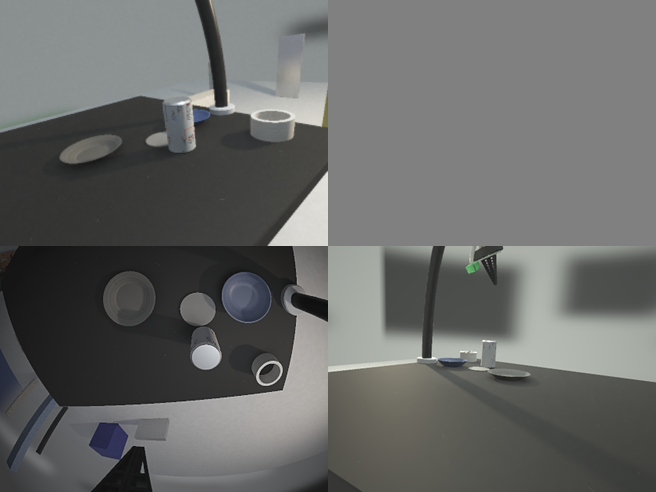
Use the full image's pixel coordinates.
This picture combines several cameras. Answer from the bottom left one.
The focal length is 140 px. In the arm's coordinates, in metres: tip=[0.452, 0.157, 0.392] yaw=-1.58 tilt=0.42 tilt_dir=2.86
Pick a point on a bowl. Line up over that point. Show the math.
Bowl: at (246, 297)
Where the gripper would land: (183, 318)
Error right in the picture ≈ 0.158 m
Error up in the picture ≈ 0.081 m
Picture right, in the arm's axes = (cos(yaw), sin(yaw)) = (cos(-1.58), sin(-1.58)) = (-0.009, -1.000)
Picture up, in the arm's axes = (-sin(yaw), cos(yaw)) = (1.000, -0.009)
Move = error right · picture right + error up · picture up = 0.158 · (-0.009, -1.000) + 0.081 · (1.000, -0.009) = (0.080, -0.159) m
Target = tip + move = (0.452, 0.157) + (0.080, -0.159) = (0.532, -0.002) m
Length of the move = √(0.080² + (-0.159)²) = 0.178 m
Already lined up (within 0.02 m)? 0.178 ≥ 0.02, so no
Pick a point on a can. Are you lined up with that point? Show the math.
Can: at (204, 349)
Where the gripper would land: (183, 318)
Error right in the picture ≈ 0.054 m
Error up in the picture ≈ -0.030 m
Picture right, in the arm's axes = (cos(yaw), sin(yaw)) = (cos(-1.58), sin(-1.58)) = (-0.009, -1.000)
Picture up, in the arm's axes = (-sin(yaw), cos(yaw)) = (1.000, -0.009)
Move = error right · picture right + error up · picture up = 0.054 · (-0.009, -1.000) + (-0.030) · (1.000, -0.009) = (-0.030, -0.054) m
Target = tip + move = (0.452, 0.157) + (-0.030, -0.054) = (0.422, 0.103) m
Length of the move = √((-0.030)² + (-0.054)²) = 0.062 m
Lined up (within 0.02 m)? 0.062 ≥ 0.02, so no
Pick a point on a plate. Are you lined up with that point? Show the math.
Plate: at (129, 298)
Where the gripper would land: (183, 318)
Error right in the picture ≈ -0.149 m
Error up in the picture ≈ 0.059 m
Picture right, in the arm's axes = (cos(yaw), sin(yaw)) = (cos(-1.58), sin(-1.58)) = (-0.009, -1.000)
Picture up, in the arm's axes = (-sin(yaw), cos(yaw)) = (1.000, -0.009)
Move = error right · picture right + error up · picture up = -0.149 · (-0.009, -1.000) + 0.059 · (1.000, -0.009) = (0.060, 0.148) m
Target = tip + move = (0.452, 0.157) + (0.060, 0.148) = (0.512, 0.305) m
Length of the move = √(0.060² + 0.148²) = 0.160 m
Lined up (within 0.02 m)? 0.160 ≥ 0.02, so no
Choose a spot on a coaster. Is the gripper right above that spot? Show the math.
Coaster: at (197, 309)
Where the gripper would land: (183, 318)
Error right in the picture ≈ 0.037 m
Error up in the picture ≈ 0.029 m
Picture right, in the arm's axes = (cos(yaw), sin(yaw)) = (cos(-1.58), sin(-1.58)) = (-0.009, -1.000)
Picture up, in the arm's axes = (-sin(yaw), cos(yaw)) = (1.000, -0.009)
Move = error right · picture right + error up · picture up = 0.037 · (-0.009, -1.000) + 0.029 · (1.000, -0.009) = (0.029, -0.037) m
Target = tip + move = (0.452, 0.157) + (0.029, -0.037) = (0.481, 0.120) m
Length of the move = √(0.029² + (-0.037)²) = 0.047 m
Lined up (within 0.02 m)? 0.047 ≥ 0.02, so no
